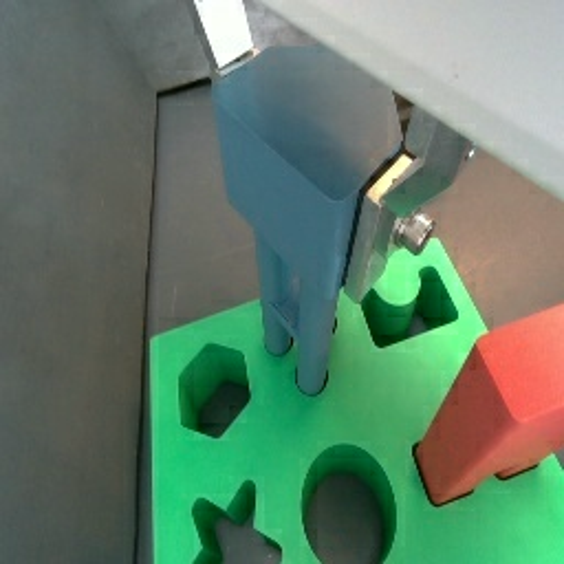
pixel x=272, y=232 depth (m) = 0.14
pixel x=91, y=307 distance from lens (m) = 0.29
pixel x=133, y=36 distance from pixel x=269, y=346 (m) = 0.43
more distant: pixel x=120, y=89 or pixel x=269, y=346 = pixel x=120, y=89
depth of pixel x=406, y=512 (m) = 0.19
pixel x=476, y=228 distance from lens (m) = 0.33
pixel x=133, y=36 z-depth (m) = 0.48
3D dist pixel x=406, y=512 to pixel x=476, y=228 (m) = 0.23
